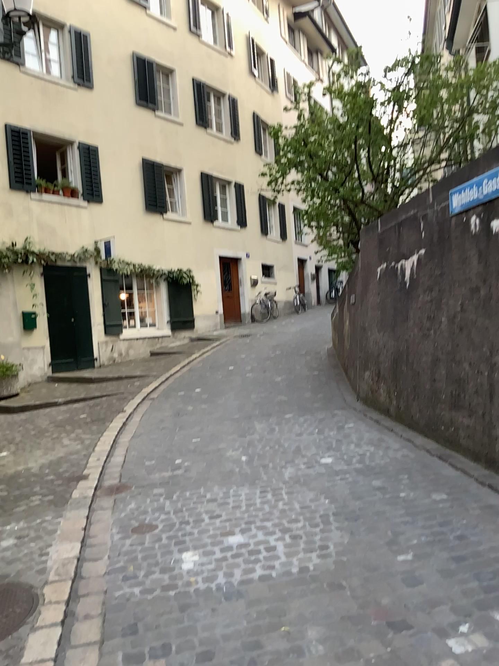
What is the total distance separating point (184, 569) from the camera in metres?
2.99

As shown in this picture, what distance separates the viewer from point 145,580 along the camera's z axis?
115 inches

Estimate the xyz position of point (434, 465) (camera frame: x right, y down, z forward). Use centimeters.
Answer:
(141, 103, 425)

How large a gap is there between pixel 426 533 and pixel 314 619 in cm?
103

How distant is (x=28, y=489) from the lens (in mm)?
4453

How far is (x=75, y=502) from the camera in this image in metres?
4.15

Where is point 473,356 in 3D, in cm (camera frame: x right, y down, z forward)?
(173, 20, 432)

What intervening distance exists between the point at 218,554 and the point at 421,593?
1130mm

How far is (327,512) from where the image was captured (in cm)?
356

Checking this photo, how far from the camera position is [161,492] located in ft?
13.9

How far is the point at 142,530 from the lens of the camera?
3.56m

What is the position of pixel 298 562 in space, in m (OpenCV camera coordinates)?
(0.26, 1.23, 2.95)

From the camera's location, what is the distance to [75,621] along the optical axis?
2590 mm

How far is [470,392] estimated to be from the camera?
433 centimetres
